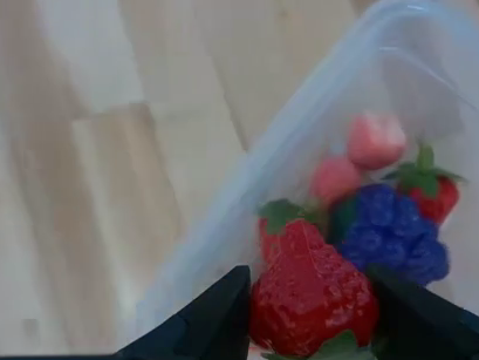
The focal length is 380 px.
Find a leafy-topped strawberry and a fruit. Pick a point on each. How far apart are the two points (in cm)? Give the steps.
Leafy-topped strawberry: at (426, 182), depth ≈ 18.5 cm
Fruit: at (377, 142), depth ≈ 19.5 cm
Gap in the image plane ≈ 3.0 cm
Depth gap = 19.5 - 18.5 = 1.0 cm
Total distance = √(gap in the image plane² + depth gap²) = √(3.0² + 1.0²) = 3.2 cm
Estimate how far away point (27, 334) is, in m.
0.201
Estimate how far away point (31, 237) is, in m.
0.206
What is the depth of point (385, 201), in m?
0.172
